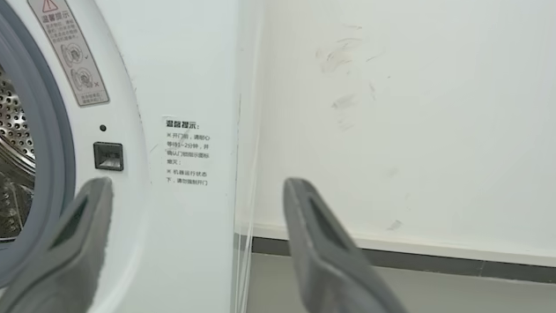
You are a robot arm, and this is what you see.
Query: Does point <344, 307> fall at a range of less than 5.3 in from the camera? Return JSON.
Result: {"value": true}
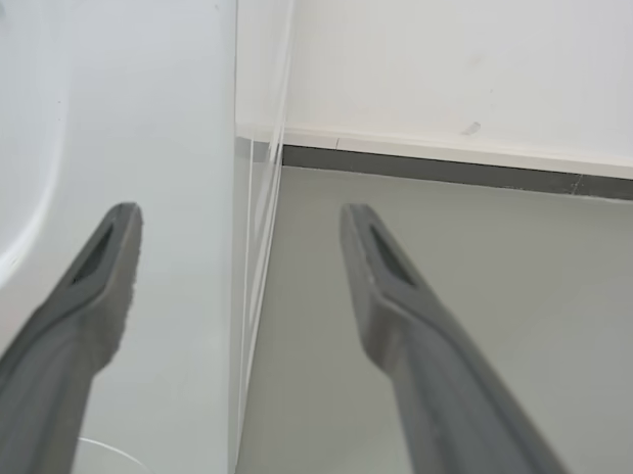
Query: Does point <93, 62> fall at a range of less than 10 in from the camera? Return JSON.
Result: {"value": true}
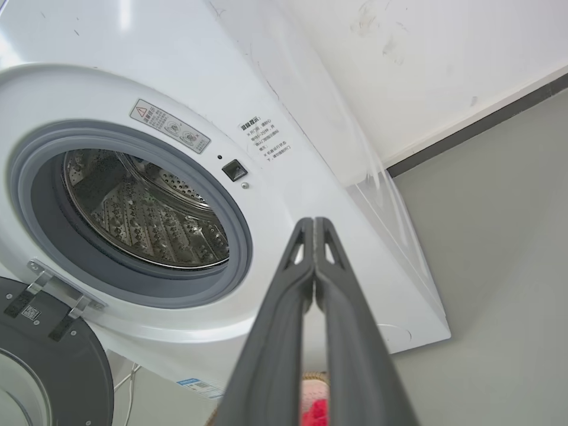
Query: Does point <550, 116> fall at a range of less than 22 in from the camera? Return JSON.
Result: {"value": false}
